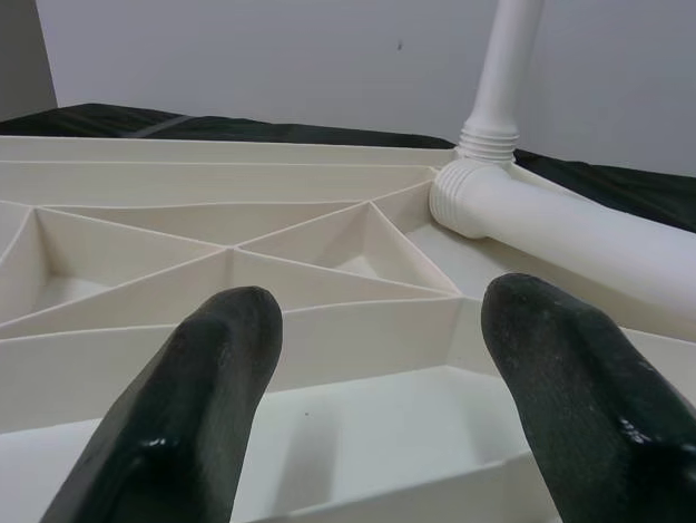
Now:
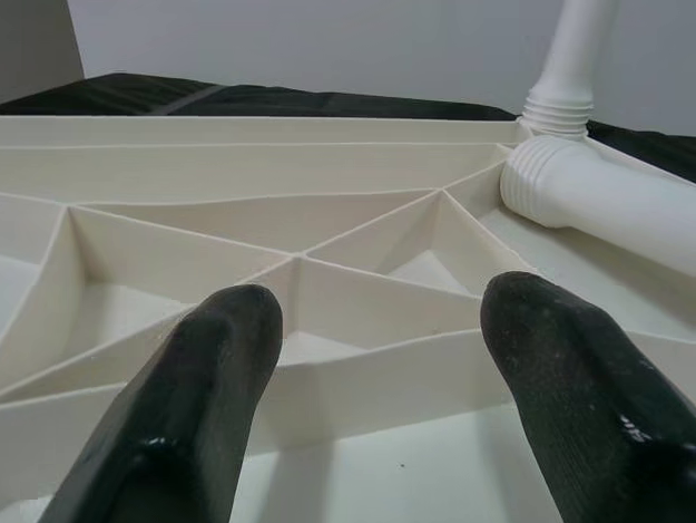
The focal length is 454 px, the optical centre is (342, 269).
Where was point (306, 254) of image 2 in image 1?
[239, 247]
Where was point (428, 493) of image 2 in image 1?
[330, 436]
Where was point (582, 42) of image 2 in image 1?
[503, 82]
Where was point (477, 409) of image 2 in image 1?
[382, 375]
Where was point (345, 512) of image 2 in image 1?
[258, 448]
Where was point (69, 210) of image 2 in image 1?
[35, 211]
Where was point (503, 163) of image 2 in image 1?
[431, 182]
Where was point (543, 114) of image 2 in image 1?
[476, 143]
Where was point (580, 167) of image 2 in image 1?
[490, 184]
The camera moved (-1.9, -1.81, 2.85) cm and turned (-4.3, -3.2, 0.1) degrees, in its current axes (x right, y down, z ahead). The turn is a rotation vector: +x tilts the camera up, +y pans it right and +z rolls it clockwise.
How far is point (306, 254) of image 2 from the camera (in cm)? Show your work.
In image 1: (239, 247)
Lens distortion: small
With the camera's turn undone = (239, 247) rotated by (4.3, 3.2, -0.1) degrees = (265, 213)
Shift in x = 265 − 306 = -41 px
Pixels from centre = 265 − 342 = -77 px
Depth = (focal length × move right − pixels from centre × move ahead) ÷ shift = (454 × (-1.9) − (-77) × 2.85) ÷ (-41) = (-862.6 − (-219.45)) ÷ (-41) = -643.15 ÷ (-41) = 15.7 cm
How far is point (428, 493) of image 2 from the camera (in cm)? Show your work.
In image 1: (330, 436)
Lens distortion: small
With the camera's turn undone = (330, 436) rotated by (4.3, 3.2, -0.1) degrees = (356, 398)
Shift in y = 398 − 493 = -95 px
Pixels from centre = 398 − 269 = 129 px
Depth = (focal length × move down − pixels from centre × move ahead) ÷ shift = (454 × (-1.81) − 129 × 2.85) ÷ (-95) = (-821.74 − 367.65) ÷ (-95) = -1189.39 ÷ (-95) = 12.5 cm
